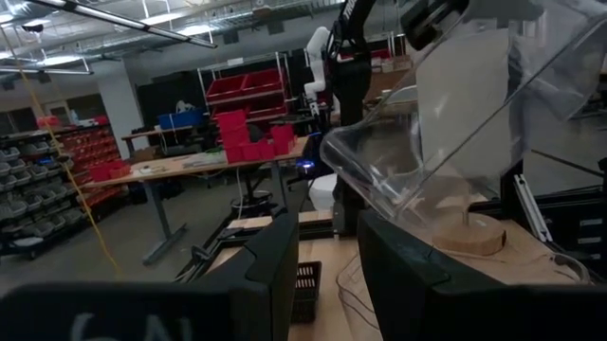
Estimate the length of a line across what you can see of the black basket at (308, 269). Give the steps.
Real size ~ 10.9 cm
Opposite edges: (302, 322), (310, 262)
Size in pixels = sqrt((310 - 302)**2 + (322 - 262)**2) = 61 px
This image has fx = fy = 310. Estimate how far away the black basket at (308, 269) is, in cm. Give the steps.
Distance = focal length * real size / size in pixels = 310 * 10.9 / 61 = 55.4 cm
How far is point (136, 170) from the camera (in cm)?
280.3
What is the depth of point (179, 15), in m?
4.420
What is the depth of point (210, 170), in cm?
241.8
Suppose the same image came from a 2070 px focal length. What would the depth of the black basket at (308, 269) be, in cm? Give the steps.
Distance = focal length * real size / size in pixels = 2070 * 10.9 / 61 = 369.9 cm
